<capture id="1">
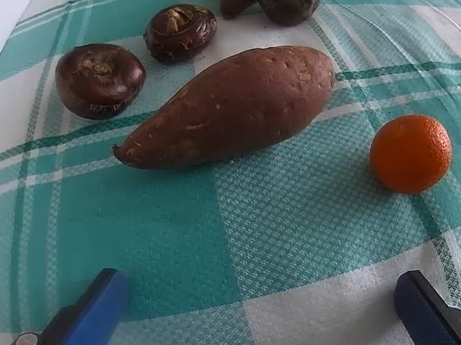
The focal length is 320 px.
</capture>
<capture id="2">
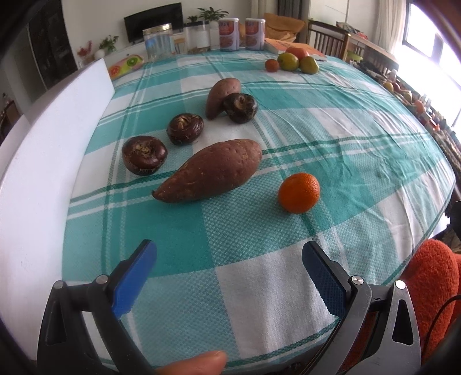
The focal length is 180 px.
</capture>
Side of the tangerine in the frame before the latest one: right.
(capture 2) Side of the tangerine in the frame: right.
